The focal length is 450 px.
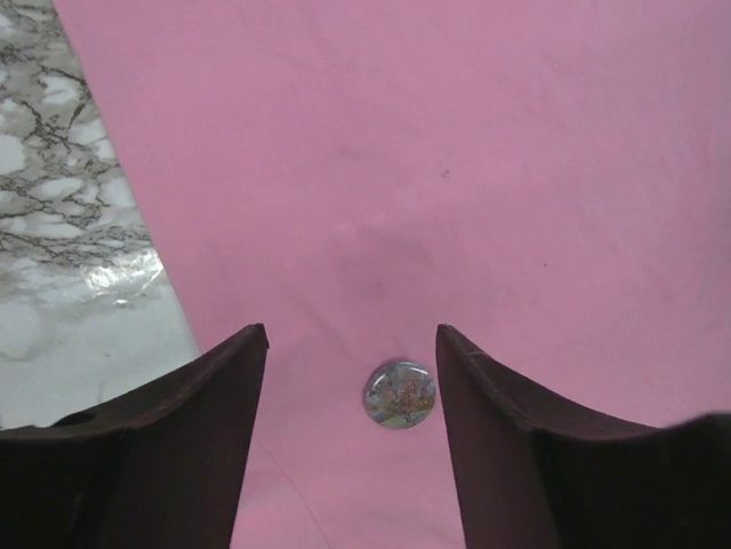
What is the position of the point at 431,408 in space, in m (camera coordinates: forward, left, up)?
(0.279, -0.039, -0.080)

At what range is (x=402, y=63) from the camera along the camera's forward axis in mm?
266

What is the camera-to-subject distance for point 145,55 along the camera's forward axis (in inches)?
9.50

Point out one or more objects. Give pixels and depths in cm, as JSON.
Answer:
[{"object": "shirt", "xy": [457, 172], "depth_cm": 27.5}, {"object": "brooch", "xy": [400, 394], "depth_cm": 27.4}]

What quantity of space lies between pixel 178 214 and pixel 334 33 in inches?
5.40

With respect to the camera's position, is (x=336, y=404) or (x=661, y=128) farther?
(x=661, y=128)

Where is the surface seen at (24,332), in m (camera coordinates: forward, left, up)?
(0.239, 0.186, -0.028)

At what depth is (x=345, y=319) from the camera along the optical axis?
26.8 cm

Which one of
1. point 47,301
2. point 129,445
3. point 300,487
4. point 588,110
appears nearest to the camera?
point 129,445

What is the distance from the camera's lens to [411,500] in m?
0.28

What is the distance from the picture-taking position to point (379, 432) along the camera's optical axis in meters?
0.28

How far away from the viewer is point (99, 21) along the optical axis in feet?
0.77

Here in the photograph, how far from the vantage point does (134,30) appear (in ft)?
0.79

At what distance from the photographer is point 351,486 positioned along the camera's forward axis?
27.4cm

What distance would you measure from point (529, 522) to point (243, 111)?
246 mm

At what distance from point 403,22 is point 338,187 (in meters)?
0.11

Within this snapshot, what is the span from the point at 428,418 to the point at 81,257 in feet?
0.73

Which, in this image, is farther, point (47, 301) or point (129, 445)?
point (47, 301)
